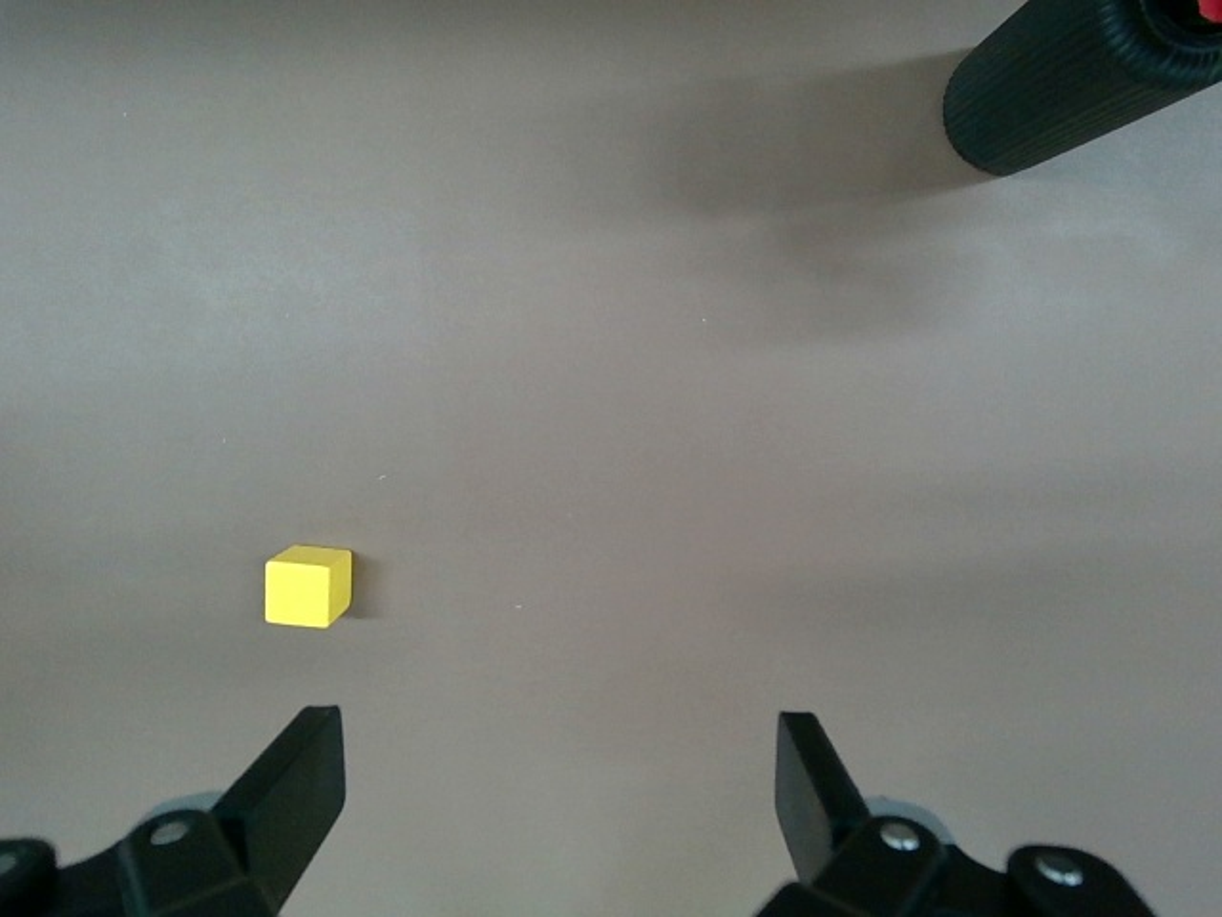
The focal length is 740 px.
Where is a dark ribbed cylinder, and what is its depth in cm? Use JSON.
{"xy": [1070, 86], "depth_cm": 39.7}
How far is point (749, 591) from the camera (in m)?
0.603
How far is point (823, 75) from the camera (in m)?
0.543
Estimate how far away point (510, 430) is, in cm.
58.8
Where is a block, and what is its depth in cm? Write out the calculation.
Pixel: (308, 585)
Opposite edges: (263, 584), (351, 588)
Apparent size = sqrt((351 - 263)^2 + (588 - 584)^2) = 88 px
Actual size: about 6.5 cm
Distance from the camera = focal length * actual size / apparent size = 740 * 6.5 / 88 = 54.7 cm
